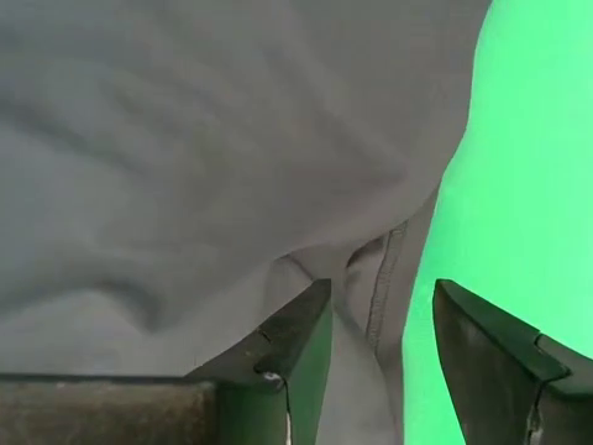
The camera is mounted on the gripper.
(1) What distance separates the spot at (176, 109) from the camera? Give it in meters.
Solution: 0.217 m
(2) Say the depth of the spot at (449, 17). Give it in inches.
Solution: 7.8 in
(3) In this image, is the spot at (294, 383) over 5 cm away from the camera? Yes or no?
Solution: yes
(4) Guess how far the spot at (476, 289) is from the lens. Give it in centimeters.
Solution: 20.3 cm
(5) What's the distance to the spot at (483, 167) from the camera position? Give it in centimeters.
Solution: 20.0 cm
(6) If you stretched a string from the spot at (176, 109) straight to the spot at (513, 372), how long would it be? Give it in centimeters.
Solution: 20.2 cm
